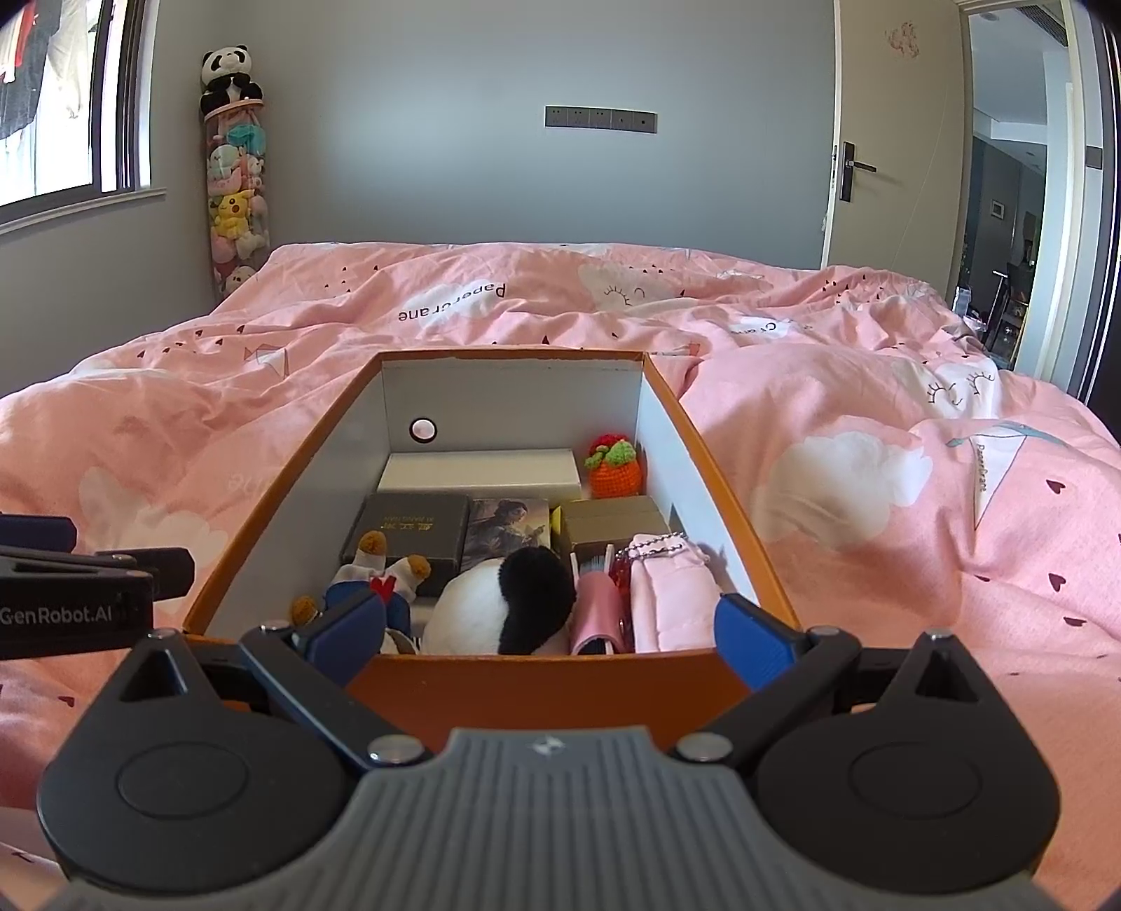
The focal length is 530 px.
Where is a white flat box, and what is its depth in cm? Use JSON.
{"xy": [480, 470], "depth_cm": 41.1}
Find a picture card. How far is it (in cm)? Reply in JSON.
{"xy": [508, 525], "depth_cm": 35.7}
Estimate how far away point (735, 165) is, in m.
1.753
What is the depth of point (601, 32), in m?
1.513
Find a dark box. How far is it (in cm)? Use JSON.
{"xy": [413, 525], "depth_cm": 33.8}
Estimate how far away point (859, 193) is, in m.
1.656
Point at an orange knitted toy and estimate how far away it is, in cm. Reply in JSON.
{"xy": [614, 462], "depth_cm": 40.0}
